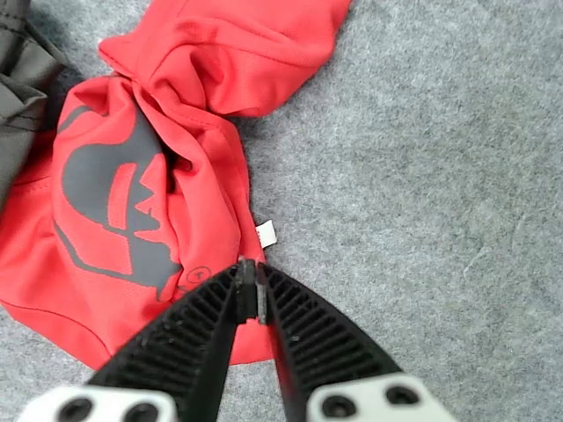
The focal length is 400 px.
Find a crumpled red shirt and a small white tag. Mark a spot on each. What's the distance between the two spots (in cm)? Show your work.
Crumpled red shirt: pixel (167, 176), depth ≈ 17.7 cm
Small white tag: pixel (265, 233), depth ≈ 22.5 cm
Gap across the image ≈ 5.1 cm
Depth gap = 22.5 - 17.7 = 4.8 cm
Total distance = √(gap across the image² + depth gap²) = √(5.1² + 4.8²) = 7.0 cm
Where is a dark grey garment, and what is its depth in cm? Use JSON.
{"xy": [22, 78], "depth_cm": 19.2}
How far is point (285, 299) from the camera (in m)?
0.114
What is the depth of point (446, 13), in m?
0.204
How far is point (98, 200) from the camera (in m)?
0.174
